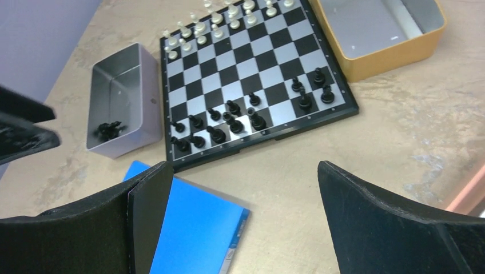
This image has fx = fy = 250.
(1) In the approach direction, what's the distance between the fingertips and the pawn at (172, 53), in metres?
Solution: 0.325 metres
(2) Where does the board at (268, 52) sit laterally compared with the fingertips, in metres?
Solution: 0.035 metres to the right
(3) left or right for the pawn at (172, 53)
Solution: left
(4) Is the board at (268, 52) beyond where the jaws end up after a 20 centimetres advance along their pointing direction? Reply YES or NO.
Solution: YES
